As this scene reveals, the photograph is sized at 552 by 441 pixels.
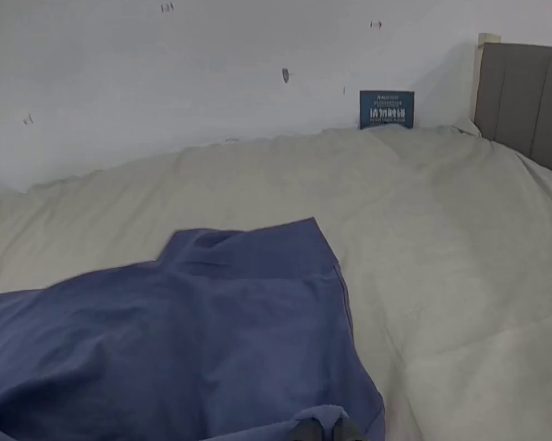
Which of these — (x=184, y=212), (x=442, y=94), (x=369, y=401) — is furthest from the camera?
(x=442, y=94)

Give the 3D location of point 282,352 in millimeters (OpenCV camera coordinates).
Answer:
(3, 103, 231)

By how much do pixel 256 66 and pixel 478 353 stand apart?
941mm

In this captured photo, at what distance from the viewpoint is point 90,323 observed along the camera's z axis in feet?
0.974

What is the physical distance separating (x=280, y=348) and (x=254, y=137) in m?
0.857

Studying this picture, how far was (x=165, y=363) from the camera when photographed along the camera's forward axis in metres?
0.240

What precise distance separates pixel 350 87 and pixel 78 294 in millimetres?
892

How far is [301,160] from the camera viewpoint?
65.2 cm

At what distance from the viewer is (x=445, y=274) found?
0.283 metres

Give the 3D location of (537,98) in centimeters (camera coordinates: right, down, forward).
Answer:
(54.9, -31.0, 50.8)

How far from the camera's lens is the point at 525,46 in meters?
0.529

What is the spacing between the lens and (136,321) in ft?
0.934

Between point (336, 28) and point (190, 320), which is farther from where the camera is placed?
point (336, 28)

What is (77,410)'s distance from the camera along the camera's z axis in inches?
8.22

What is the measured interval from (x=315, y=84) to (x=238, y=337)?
0.860 metres

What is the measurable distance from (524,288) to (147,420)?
371 millimetres

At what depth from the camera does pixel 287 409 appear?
7.31 inches

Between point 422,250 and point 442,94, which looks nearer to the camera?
point 422,250

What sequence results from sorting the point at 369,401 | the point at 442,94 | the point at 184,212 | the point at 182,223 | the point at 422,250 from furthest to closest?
the point at 442,94 > the point at 184,212 > the point at 182,223 > the point at 422,250 > the point at 369,401

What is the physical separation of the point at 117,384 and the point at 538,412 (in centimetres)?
34.7

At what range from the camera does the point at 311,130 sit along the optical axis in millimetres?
986

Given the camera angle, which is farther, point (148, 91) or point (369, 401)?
point (148, 91)

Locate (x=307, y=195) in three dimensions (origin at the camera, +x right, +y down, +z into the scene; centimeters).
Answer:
(4.8, -4.0, 48.5)
